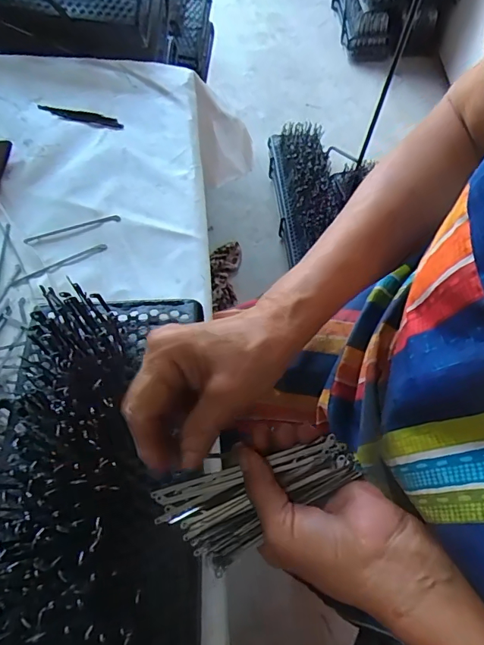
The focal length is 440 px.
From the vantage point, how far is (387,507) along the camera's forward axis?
261 mm

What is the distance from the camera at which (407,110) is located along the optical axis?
4.923 ft

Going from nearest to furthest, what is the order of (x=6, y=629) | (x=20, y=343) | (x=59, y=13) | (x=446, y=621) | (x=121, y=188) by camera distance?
(x=446, y=621), (x=6, y=629), (x=20, y=343), (x=121, y=188), (x=59, y=13)

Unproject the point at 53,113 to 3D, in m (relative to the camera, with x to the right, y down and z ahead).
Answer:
(-0.260, -0.288, 0.636)

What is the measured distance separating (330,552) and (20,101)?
70.2cm

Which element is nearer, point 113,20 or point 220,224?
point 113,20

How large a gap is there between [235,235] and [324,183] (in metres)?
0.27

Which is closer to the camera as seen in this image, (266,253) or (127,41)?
(127,41)

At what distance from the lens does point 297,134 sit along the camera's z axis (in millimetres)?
1260

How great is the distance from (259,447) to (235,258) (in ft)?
3.04

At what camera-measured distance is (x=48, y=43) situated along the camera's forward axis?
699mm

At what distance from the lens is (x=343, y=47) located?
1.62 metres

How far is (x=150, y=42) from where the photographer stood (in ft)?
2.27

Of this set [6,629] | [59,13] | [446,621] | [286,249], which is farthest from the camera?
[286,249]

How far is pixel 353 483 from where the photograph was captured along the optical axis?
0.28m

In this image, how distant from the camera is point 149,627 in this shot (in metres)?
0.28

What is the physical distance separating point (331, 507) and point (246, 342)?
119mm

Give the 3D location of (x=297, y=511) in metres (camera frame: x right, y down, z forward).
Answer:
(0.034, 0.114, 0.263)

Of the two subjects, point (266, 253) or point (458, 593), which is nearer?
point (458, 593)

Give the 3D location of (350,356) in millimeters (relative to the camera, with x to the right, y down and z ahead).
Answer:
(108, 34, 434)

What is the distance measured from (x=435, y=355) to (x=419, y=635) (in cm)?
14.8

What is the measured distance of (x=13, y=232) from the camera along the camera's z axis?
0.54m

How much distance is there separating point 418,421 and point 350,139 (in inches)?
55.24
